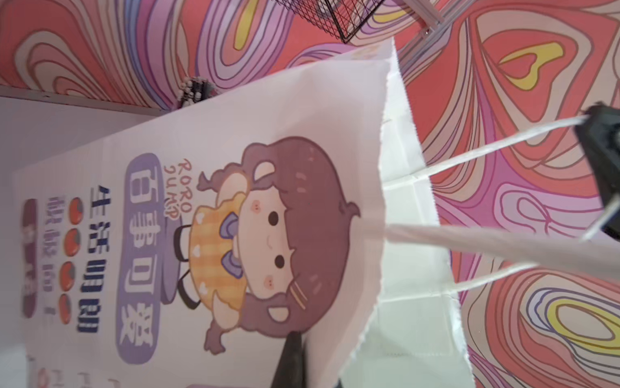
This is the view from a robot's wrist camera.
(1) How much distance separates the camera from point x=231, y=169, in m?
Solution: About 0.138 metres.
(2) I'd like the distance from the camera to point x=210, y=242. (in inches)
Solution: The depth is 5.4 inches.
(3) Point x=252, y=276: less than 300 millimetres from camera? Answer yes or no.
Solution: Yes
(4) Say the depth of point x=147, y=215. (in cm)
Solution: Maybe 15.7 centimetres.
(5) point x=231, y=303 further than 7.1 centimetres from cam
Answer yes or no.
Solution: Yes
